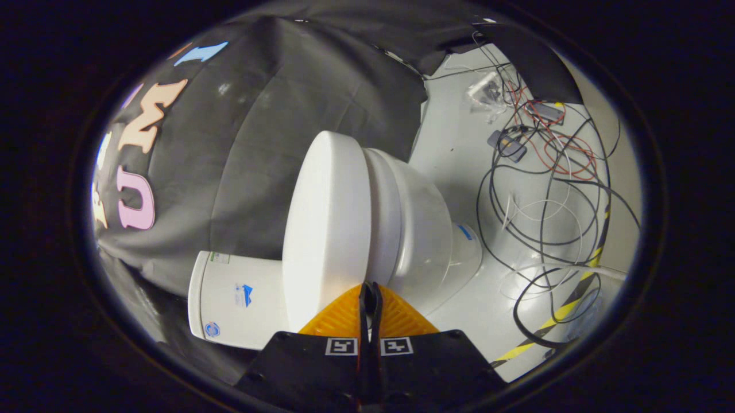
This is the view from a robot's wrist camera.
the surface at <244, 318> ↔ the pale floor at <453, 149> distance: 79.2 cm
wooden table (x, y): not in frame
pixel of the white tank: <235, 298>
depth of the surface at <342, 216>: 13.5 cm
